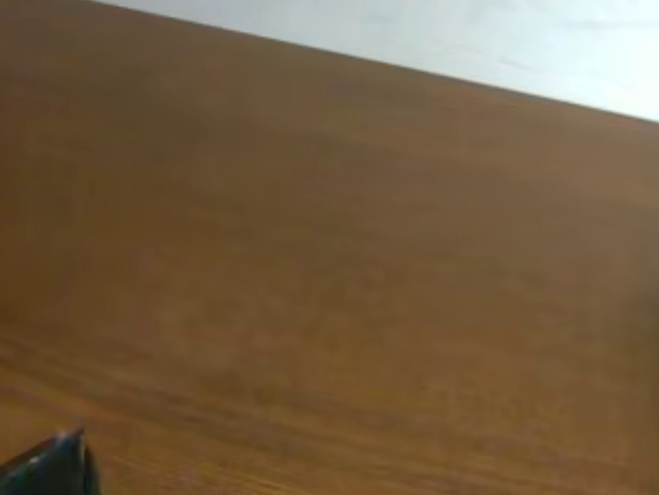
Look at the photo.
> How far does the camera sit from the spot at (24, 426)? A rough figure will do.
30 centimetres
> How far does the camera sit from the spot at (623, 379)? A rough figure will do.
33 centimetres
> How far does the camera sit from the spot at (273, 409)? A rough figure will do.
31 centimetres
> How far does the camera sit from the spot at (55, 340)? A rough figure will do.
34 centimetres
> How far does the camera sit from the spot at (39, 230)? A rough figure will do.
40 centimetres
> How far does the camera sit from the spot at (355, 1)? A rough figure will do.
61 centimetres
